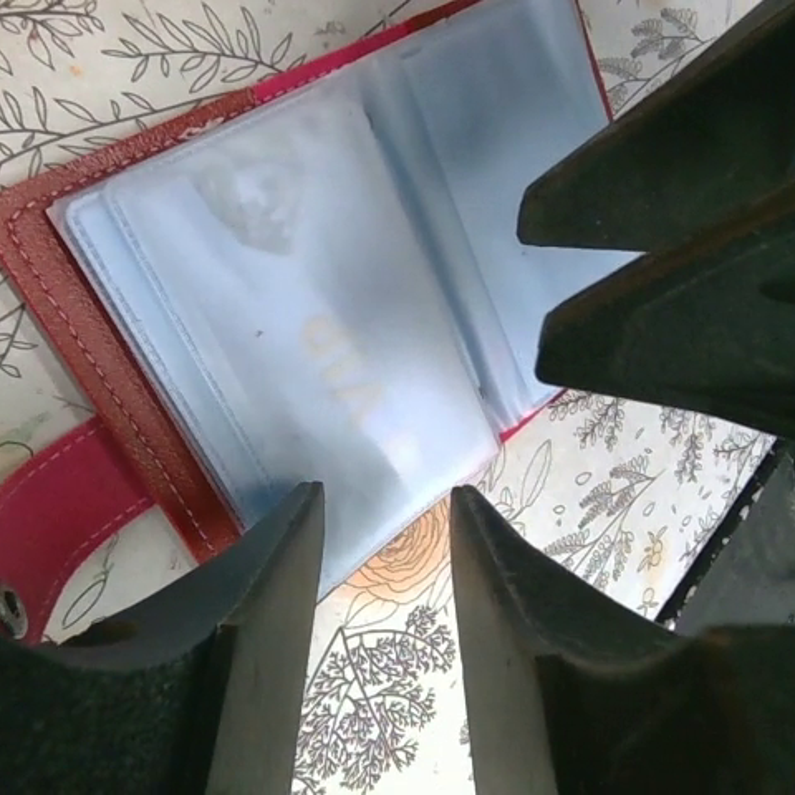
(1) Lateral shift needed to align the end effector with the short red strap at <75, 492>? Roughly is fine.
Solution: left 0.06 m
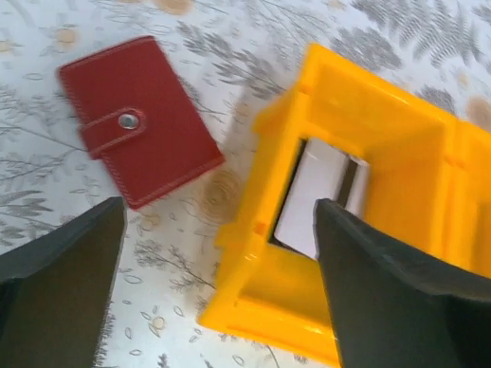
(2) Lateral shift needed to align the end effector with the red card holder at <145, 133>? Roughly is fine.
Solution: left 0.05 m
